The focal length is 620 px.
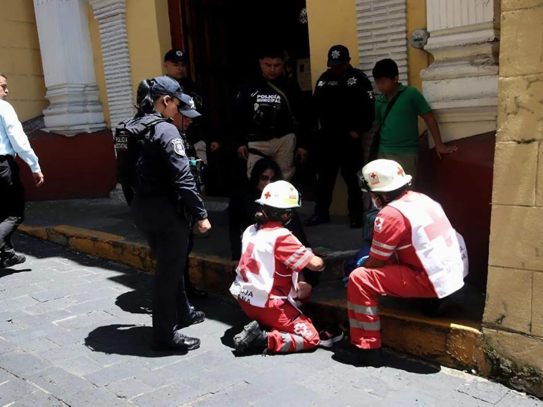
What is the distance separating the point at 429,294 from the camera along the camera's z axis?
11.4 feet

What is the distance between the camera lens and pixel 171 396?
3212 millimetres

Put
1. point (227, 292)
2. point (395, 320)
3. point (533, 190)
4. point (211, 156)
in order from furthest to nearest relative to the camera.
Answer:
point (211, 156) → point (227, 292) → point (395, 320) → point (533, 190)

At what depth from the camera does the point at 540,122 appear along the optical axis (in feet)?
10.1

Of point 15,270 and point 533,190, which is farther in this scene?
point 15,270

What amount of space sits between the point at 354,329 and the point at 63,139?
239 inches

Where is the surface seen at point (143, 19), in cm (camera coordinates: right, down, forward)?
(-159, -228, 768)

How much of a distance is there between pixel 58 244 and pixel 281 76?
10.1ft

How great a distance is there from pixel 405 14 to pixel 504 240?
2688 mm

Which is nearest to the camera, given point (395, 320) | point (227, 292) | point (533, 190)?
point (533, 190)

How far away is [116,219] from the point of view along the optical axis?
23.2 ft

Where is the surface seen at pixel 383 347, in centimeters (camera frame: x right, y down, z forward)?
(69, 89, 383)

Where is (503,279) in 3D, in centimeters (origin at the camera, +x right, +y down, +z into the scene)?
(123, 41, 328)

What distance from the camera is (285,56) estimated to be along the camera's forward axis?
6.70 metres

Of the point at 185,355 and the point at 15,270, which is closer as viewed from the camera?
the point at 185,355

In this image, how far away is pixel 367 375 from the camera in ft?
11.3

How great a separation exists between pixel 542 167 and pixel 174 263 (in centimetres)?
215

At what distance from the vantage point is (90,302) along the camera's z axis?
15.7 ft

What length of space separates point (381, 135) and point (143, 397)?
295 cm

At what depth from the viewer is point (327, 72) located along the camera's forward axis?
5493mm

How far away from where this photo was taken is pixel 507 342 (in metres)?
3.29

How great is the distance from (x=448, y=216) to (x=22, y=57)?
6.95m

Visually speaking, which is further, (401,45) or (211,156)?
(211,156)
